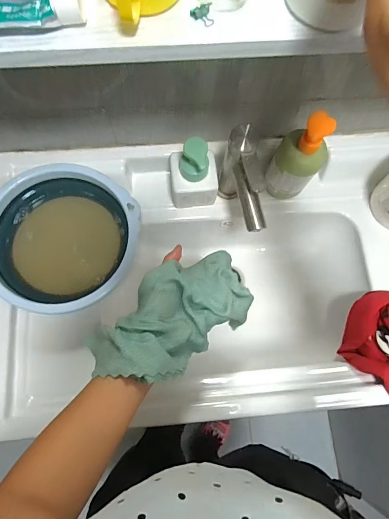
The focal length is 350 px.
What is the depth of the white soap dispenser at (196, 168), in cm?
57.1
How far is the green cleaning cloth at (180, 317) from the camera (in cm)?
43.0
